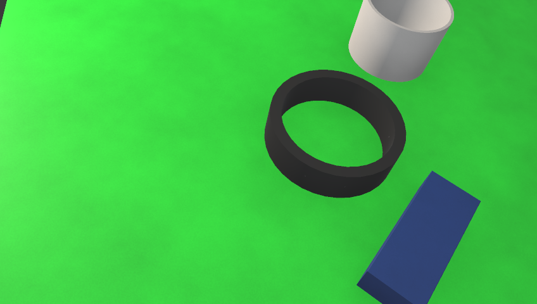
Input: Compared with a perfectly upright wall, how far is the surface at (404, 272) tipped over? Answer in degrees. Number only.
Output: 90
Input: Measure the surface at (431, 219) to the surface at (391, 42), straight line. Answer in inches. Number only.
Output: 5
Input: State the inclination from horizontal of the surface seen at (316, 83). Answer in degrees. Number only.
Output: 90
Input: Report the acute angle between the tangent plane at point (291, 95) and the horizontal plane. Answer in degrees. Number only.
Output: 90
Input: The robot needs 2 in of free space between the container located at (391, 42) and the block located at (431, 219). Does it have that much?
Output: Yes.
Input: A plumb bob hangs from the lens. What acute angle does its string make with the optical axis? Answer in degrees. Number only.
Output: 38
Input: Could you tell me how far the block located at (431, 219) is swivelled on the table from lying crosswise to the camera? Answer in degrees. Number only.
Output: 54
